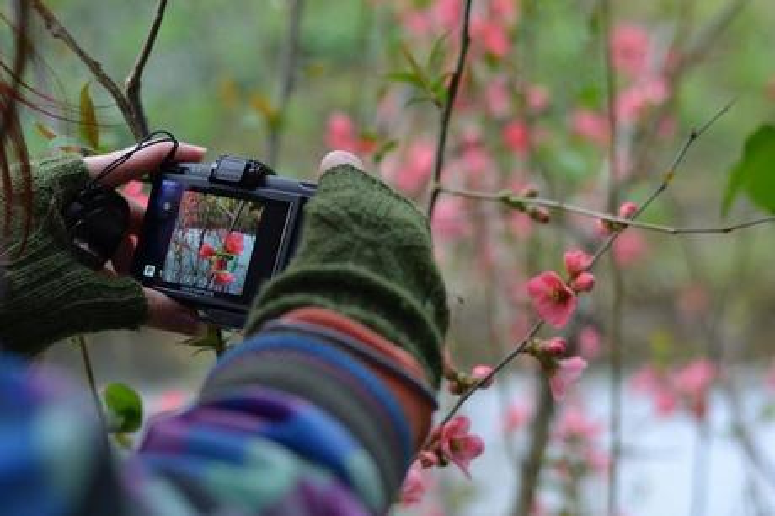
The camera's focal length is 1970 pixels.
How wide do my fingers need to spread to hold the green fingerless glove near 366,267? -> About 8.7cm
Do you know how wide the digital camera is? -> About 9.7cm
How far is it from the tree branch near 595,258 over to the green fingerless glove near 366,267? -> About 30.1cm
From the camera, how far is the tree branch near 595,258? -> About 117.1cm
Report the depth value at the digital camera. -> About 108.2cm
